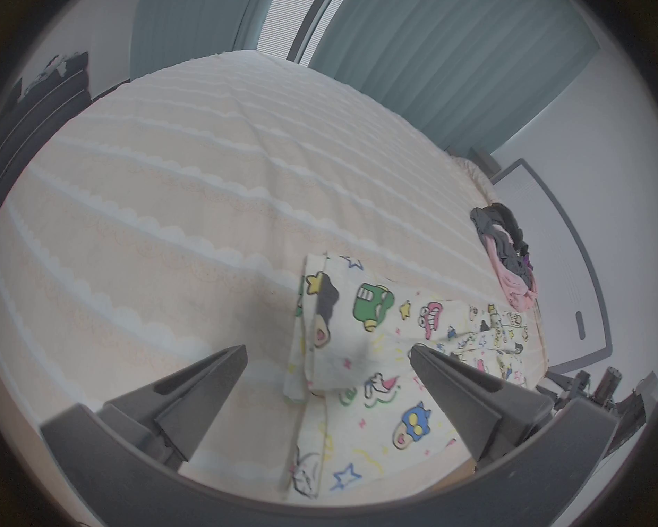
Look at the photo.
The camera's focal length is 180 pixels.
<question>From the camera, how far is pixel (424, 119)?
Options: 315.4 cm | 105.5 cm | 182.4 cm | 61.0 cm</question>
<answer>105.5 cm</answer>
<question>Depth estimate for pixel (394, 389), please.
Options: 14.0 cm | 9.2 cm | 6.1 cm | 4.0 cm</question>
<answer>14.0 cm</answer>
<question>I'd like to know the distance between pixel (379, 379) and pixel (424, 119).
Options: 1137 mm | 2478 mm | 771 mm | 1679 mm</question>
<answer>1679 mm</answer>
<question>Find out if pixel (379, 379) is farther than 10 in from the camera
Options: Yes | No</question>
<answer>No</answer>
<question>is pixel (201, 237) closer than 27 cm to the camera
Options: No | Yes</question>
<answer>Yes</answer>
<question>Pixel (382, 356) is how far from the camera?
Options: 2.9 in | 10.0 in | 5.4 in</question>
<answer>5.4 in</answer>
